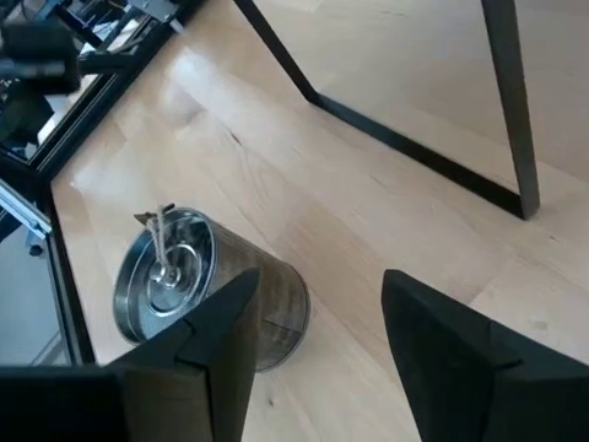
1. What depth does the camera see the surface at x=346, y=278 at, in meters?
Approximately 0.250 meters.
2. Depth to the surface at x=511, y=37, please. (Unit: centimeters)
About 11.6 centimeters from the camera.
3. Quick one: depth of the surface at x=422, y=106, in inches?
Estimated at 10.7 inches.
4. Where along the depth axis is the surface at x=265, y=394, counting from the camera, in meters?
It's roughly 0.246 meters from the lens.
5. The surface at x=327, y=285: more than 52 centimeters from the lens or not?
No.
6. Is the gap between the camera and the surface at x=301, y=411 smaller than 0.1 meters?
No.
